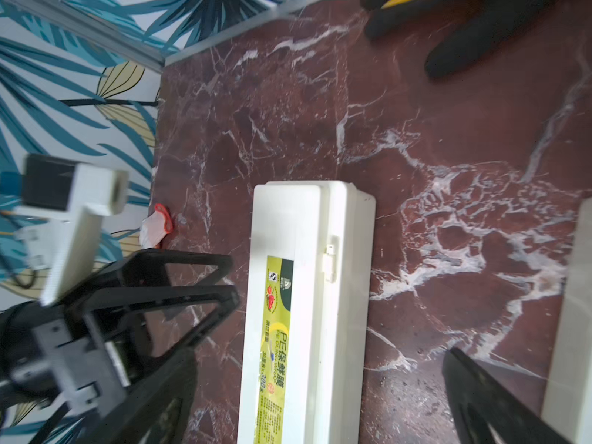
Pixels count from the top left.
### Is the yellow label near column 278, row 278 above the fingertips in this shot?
Yes.

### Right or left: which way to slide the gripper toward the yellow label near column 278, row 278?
Left.

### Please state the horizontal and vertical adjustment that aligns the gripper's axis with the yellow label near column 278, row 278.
Left: 3.5 cm, down: 5.0 cm.

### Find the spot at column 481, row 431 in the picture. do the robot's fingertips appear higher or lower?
Higher.

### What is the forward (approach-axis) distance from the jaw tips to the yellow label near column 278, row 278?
10.6 cm.

